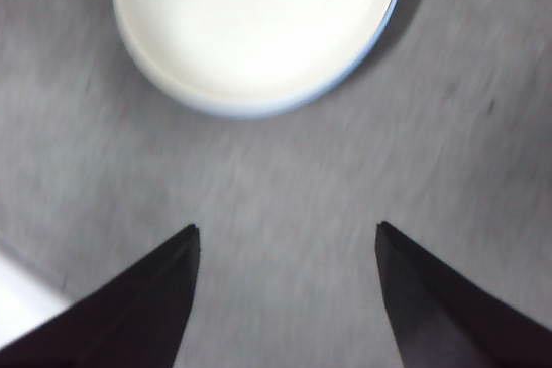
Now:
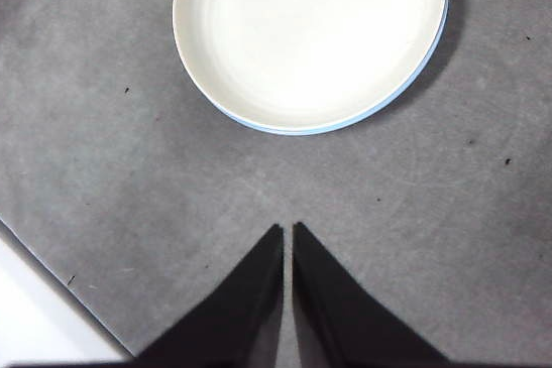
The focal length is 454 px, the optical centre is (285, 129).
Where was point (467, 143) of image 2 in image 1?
[447, 91]
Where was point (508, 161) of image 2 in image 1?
[493, 104]
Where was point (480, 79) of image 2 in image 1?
[453, 22]
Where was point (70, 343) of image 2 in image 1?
hidden
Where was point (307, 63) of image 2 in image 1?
[269, 30]
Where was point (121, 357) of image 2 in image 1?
hidden
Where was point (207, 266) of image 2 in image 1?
hidden
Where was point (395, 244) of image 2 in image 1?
[384, 207]
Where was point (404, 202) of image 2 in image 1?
[388, 162]
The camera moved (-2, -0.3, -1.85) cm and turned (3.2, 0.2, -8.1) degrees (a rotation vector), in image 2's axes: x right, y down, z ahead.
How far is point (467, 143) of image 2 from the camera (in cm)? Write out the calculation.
Same point in image 1: (447, 91)
Lens distortion: small
Corrected for the turn = (447, 91) rotated by (-3.2, -0.2, 8.1) degrees = (447, 139)
Shift in x = 447 - 467 = -20 px
Pixels from centre = 447 - 285 = 162 px
Depth = (focal length · move right - pixels from centre · move ahead) / shift = (454 · (-2) - 162 · (-1.85)) / (-20) = (-908 - (-299.7)) / (-20) = -608.3 / (-20) = 30.4 cm
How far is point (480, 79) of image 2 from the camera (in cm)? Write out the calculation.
Same point in image 1: (453, 22)
Lens distortion: small
Corrected for the turn = (453, 22) rotated by (-3.2, -0.2, 8.1) degrees = (461, 73)
Shift in x = 461 - 480 = -19 px
Pixels from centre = 461 - 285 = 176 px
Depth = (focal length · move right - pixels from centre · move ahead) / shift = (454 · (-2) - 176 · (-1.85)) / (-19) = (-908 - (-325.6)) / (-19) = -582.4 / (-19) = 30.7 cm
